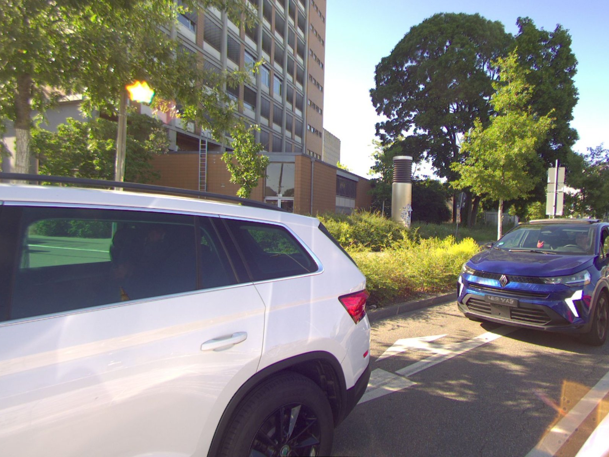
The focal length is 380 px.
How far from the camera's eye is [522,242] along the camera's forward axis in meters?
6.74

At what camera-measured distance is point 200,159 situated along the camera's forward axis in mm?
24588

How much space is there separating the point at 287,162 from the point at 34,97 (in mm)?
19820

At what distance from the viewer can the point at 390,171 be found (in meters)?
22.8

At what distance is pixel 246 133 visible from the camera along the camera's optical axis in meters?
5.16

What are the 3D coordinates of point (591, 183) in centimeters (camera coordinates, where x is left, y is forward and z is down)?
(-1438, 1833, -218)

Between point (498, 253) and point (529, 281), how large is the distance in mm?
798

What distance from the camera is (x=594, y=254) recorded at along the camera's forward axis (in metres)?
4.81

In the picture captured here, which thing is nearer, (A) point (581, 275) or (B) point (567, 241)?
(A) point (581, 275)

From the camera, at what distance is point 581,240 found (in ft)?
19.5

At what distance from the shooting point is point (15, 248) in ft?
4.74

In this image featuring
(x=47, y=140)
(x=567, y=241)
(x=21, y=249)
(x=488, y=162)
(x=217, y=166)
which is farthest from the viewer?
(x=217, y=166)

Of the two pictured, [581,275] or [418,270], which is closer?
[581,275]

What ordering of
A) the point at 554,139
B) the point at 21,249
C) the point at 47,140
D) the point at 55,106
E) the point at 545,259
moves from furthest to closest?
the point at 554,139, the point at 47,140, the point at 545,259, the point at 55,106, the point at 21,249

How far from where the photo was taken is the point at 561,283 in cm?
444

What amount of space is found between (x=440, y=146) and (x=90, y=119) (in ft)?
104

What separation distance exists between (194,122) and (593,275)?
522 cm

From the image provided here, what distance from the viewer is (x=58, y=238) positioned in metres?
1.40

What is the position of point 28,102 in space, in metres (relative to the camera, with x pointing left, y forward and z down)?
(2.75, 3.89, -1.22)

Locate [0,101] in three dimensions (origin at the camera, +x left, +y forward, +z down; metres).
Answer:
(3.44, 4.41, -1.38)

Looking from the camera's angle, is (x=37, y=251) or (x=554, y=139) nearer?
(x=37, y=251)

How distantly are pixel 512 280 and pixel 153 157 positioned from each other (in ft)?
69.2

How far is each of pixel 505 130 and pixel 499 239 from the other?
6220 millimetres
